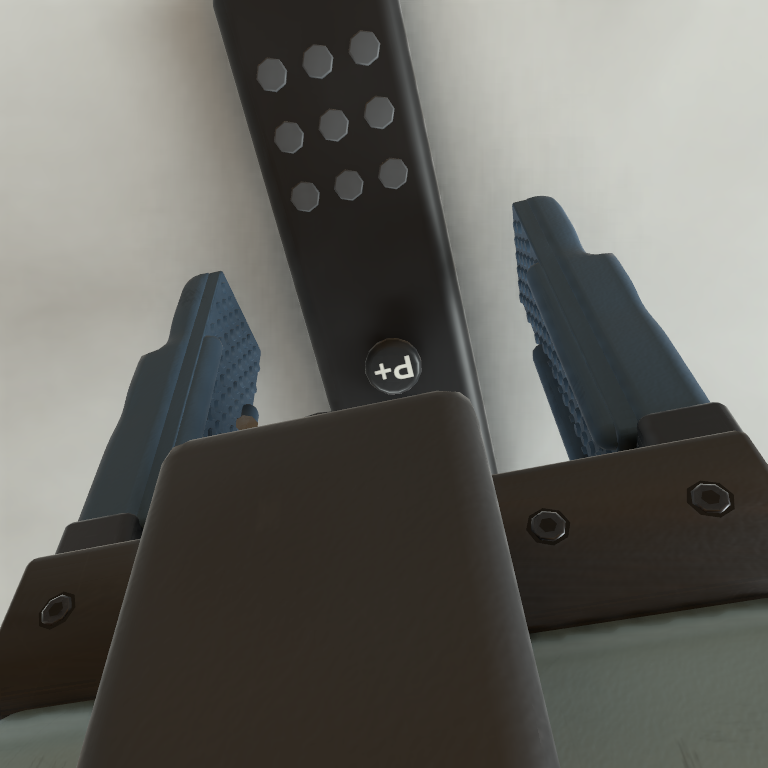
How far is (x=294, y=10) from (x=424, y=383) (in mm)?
101

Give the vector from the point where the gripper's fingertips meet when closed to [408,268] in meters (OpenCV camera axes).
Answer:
(0.009, -0.005, 0.008)

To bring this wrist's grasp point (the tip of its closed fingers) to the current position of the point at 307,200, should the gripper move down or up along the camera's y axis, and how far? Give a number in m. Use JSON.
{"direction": "up", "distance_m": 0.022}

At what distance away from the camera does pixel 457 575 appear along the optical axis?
4.3 cm

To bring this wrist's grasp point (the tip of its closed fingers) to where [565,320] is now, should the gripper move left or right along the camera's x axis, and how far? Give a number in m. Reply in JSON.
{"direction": "right", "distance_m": 0.035}

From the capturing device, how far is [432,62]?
0.164 meters

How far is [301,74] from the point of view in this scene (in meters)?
0.150

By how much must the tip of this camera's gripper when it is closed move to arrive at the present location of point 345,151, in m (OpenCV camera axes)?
(-0.008, -0.034, -0.001)

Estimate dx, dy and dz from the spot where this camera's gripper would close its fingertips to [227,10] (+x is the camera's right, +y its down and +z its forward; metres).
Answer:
(-0.036, -0.065, -0.009)

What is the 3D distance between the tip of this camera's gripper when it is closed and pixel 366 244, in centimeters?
1.3

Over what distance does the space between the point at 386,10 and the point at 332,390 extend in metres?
0.099

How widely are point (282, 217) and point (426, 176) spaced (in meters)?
0.040

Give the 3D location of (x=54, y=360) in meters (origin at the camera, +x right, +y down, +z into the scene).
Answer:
(-0.108, -0.008, 0.196)

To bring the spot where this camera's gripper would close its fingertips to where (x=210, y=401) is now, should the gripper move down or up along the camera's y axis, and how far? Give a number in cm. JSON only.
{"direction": "down", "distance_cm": 3.0}

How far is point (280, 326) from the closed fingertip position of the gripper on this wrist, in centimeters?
4.6

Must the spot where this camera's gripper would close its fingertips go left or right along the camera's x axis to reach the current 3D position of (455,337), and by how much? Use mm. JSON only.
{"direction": "right", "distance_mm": 22}

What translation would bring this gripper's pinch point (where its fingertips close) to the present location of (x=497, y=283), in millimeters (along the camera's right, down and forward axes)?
(37, -4, 26)

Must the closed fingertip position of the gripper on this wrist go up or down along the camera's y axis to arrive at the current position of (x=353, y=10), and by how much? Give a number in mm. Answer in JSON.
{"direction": "up", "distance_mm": 64}

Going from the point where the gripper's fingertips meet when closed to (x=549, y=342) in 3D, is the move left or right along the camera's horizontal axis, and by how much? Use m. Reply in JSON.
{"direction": "right", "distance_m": 0.037}

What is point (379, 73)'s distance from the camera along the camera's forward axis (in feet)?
0.490
